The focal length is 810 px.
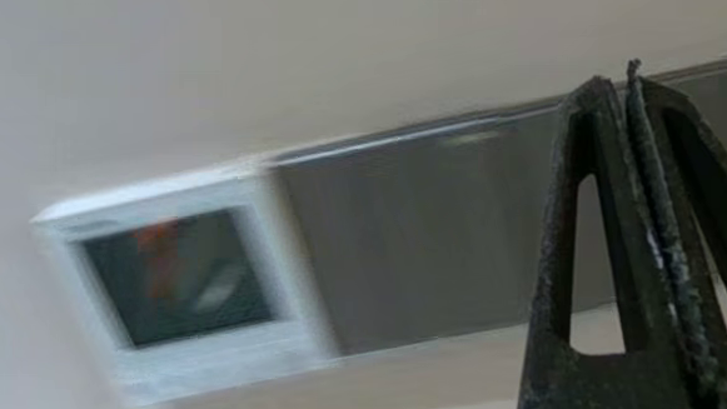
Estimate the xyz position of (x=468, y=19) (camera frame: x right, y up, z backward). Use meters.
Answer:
(0.034, 0.060, -0.258)

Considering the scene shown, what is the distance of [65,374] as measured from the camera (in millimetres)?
346

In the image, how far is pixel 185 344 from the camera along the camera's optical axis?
303 mm

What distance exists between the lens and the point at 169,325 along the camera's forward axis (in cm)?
30.2

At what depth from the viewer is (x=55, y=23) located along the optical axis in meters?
0.280

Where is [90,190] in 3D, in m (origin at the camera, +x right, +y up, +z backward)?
(-0.092, 0.005, -0.303)

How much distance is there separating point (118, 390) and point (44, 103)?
0.120 m

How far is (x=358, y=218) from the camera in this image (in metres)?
0.282

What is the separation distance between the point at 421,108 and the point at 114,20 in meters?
0.102

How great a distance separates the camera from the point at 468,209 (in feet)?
0.903

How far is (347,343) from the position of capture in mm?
299

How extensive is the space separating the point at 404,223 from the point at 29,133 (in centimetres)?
13.2

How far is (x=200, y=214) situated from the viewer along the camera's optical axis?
28.9 cm

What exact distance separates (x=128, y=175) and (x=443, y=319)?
0.394 ft
